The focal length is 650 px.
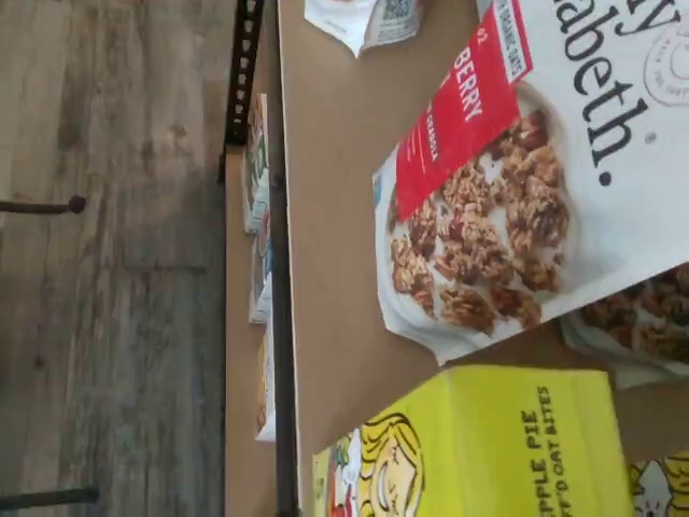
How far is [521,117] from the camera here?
24.4 cm

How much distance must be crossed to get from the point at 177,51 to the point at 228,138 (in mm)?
315

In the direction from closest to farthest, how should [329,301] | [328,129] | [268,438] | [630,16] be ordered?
[630,16]
[329,301]
[328,129]
[268,438]

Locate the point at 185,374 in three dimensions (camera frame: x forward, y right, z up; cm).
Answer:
(103.0, -26.6, -16.5)

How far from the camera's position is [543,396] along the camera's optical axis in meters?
0.169

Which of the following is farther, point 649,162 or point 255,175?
point 255,175

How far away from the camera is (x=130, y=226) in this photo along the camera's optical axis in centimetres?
111.5

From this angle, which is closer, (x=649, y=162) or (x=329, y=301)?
(x=649, y=162)

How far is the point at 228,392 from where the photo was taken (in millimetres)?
963

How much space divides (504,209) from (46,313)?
94.5 centimetres

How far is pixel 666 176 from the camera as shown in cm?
19.4

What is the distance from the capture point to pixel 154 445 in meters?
0.975

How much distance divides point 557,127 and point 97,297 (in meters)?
0.957

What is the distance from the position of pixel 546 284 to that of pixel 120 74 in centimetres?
118.6

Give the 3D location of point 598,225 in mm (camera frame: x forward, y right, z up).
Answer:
(217, 81, 15)

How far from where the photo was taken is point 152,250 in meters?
1.105

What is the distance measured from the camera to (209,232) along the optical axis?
3.755ft

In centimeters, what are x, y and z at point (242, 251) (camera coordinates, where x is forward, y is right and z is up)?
(105.9, -18.1, 3.1)

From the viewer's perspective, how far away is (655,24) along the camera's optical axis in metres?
0.210

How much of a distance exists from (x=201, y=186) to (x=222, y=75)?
0.868 feet

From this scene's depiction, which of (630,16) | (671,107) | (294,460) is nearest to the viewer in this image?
(671,107)

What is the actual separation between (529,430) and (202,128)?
1162 mm

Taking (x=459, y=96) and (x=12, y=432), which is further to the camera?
(x=12, y=432)
